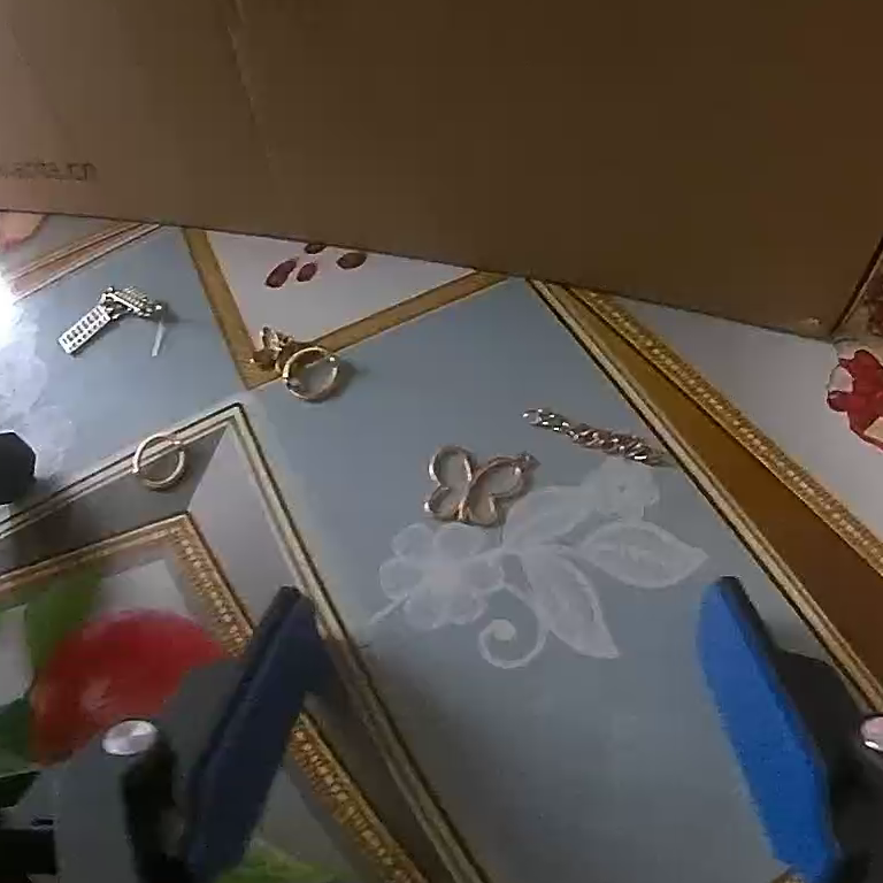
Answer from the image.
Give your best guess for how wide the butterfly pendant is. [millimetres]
The physical width of the butterfly pendant comes out to 18 millimetres.
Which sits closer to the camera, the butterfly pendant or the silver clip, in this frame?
Between the butterfly pendant and the silver clip, the one more in the foreground is the butterfly pendant.
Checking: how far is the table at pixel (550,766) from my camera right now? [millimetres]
Looking through the camera, the table is about 110 millimetres away.
